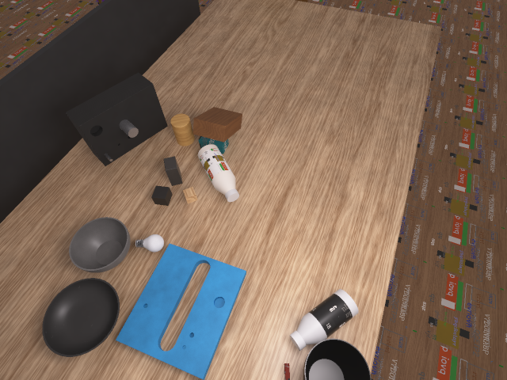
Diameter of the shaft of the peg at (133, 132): 3 centimeters
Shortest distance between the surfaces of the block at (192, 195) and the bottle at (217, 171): 4 centimeters
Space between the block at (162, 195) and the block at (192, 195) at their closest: 3 centimeters
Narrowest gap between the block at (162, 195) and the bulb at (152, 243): 8 centimeters
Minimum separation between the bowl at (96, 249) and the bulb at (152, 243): 1 centimeter
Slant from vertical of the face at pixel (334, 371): 90 degrees
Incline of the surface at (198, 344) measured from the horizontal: 0 degrees
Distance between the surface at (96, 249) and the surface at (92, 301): 11 centimeters
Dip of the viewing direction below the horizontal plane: 56 degrees
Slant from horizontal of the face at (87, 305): 1 degree
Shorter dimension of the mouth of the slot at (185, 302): 3 centimeters
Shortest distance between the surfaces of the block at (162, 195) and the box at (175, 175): 2 centimeters
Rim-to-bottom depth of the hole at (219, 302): 1 centimeter
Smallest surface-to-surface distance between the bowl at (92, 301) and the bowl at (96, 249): 1 centimeter
